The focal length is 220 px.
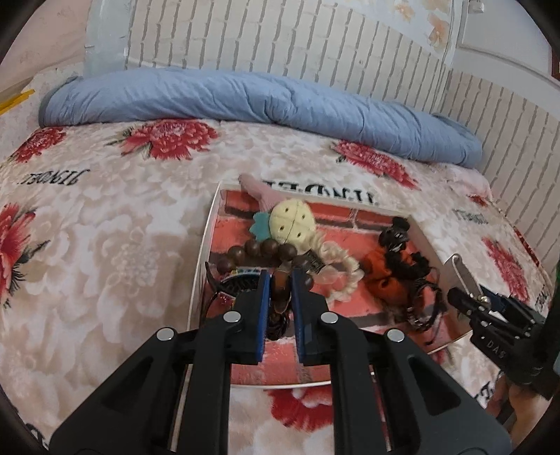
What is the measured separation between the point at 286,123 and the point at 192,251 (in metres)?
0.533

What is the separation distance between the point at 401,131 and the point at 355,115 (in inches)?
8.18

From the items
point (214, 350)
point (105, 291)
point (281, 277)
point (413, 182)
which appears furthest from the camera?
point (413, 182)

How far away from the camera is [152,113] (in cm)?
50.5

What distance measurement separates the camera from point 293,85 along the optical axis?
639mm

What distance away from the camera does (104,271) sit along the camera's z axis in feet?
0.563

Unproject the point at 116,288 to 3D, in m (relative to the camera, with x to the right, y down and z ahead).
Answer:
(-0.163, 0.066, 0.163)

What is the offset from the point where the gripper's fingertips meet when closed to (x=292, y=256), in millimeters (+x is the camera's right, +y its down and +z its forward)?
(13, -1, 88)

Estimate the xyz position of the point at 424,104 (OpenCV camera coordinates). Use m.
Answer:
(0.923, -0.756, 0.995)

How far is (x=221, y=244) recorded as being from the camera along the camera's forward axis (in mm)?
242

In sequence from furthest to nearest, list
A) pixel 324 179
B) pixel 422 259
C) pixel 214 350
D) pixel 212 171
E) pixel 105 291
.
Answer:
pixel 324 179, pixel 212 171, pixel 422 259, pixel 105 291, pixel 214 350

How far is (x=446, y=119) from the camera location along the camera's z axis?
0.810 meters

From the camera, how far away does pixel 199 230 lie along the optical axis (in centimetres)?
25.4

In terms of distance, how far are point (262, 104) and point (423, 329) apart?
65.3 centimetres

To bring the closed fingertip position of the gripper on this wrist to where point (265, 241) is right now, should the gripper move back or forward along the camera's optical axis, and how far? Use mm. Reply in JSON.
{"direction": "forward", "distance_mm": 99}

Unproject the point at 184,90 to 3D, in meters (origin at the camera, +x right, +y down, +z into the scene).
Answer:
(-0.283, -0.392, 0.509)

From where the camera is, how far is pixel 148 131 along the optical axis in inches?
17.99

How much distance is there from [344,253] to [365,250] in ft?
0.299

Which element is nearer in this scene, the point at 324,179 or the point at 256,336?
the point at 256,336

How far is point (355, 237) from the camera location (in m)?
0.307

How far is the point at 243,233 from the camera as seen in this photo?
0.263m

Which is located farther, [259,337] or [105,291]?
[105,291]

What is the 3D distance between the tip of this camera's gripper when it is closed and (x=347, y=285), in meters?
0.111

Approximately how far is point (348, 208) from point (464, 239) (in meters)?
0.358

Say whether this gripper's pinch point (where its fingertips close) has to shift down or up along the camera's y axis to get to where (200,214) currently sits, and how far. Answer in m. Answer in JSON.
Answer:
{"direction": "up", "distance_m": 0.046}

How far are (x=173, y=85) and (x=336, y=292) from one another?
69.1 cm

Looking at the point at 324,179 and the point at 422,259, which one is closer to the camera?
the point at 422,259
